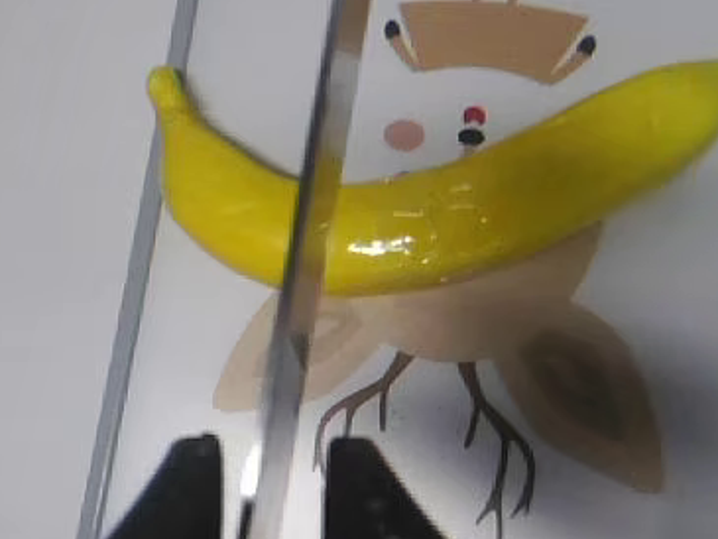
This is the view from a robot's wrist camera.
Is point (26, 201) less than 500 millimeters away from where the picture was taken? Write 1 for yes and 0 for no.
1

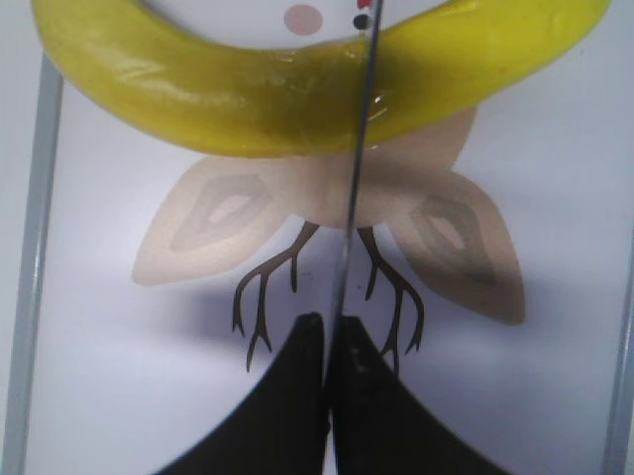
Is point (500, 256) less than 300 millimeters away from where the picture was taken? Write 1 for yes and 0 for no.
1

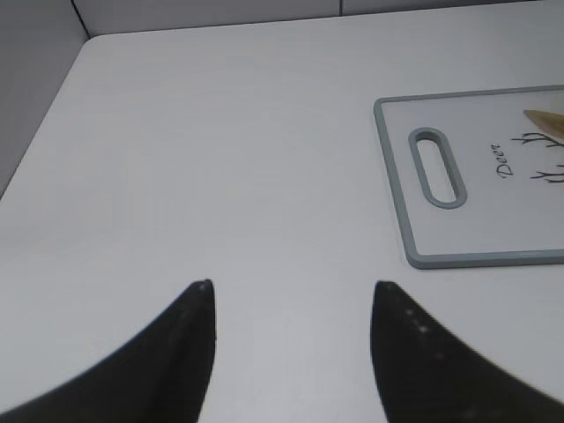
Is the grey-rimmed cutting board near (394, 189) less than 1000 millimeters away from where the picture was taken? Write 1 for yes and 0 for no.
1

